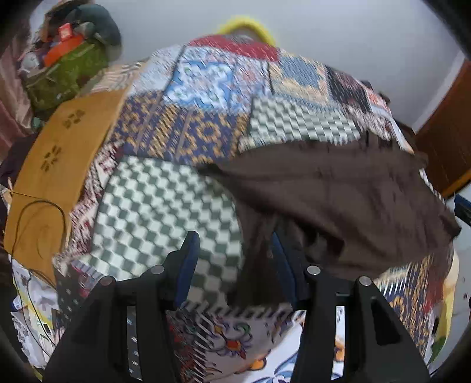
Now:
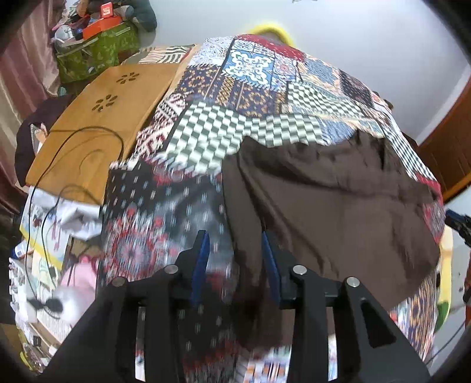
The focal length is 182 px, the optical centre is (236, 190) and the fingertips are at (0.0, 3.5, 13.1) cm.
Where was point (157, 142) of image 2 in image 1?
[85, 230]
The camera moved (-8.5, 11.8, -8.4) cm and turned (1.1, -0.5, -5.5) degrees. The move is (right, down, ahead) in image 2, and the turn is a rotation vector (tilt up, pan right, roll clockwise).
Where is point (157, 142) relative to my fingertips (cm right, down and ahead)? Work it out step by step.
Match in image 1: (85, 230)
Lens distortion: too large to triangulate
Depth ≈ 27.0 cm
Right of the camera ≈ -13.0 cm
Down from the camera ≈ -7.9 cm
From the fingertips = (right, down, depth) - fingertips = (-13.0, -7.9, 27.0) - (0.0, 3.5, 13.1) = (-13.0, -11.4, 13.9) cm
Between the fingers? no
